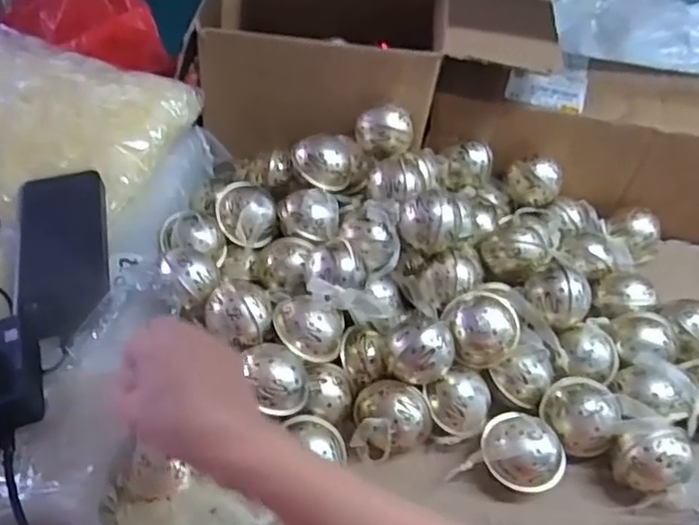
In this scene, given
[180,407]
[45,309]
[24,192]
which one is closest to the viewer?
[180,407]

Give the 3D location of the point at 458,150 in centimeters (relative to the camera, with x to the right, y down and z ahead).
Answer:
(10.4, -11.0, 67.3)

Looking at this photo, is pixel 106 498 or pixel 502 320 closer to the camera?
pixel 106 498

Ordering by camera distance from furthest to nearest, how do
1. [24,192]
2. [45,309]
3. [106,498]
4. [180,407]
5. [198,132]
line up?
[198,132] → [24,192] → [45,309] → [106,498] → [180,407]

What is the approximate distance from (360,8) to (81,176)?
1.344ft

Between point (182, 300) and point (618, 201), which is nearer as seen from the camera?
point (182, 300)

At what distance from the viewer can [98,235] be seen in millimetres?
515

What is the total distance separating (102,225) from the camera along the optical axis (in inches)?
20.50

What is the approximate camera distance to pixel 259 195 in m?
0.571

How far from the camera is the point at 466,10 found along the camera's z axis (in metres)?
0.717

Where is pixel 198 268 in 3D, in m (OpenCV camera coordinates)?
(-0.126, 0.006, 0.506)

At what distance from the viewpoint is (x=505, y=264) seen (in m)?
0.618

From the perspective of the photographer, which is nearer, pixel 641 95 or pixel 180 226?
pixel 180 226

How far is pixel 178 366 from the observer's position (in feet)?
1.170

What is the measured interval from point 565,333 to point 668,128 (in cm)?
24.3

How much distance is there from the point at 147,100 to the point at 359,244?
0.248m

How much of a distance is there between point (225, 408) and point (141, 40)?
0.560 meters

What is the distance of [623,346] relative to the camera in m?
0.582

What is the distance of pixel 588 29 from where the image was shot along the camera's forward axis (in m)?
0.783

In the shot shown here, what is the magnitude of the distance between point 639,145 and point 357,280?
0.344 meters

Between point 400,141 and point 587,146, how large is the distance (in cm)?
19.7

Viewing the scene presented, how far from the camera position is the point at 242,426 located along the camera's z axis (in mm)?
342

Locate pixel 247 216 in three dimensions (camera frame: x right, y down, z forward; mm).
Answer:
(-95, -40, 570)
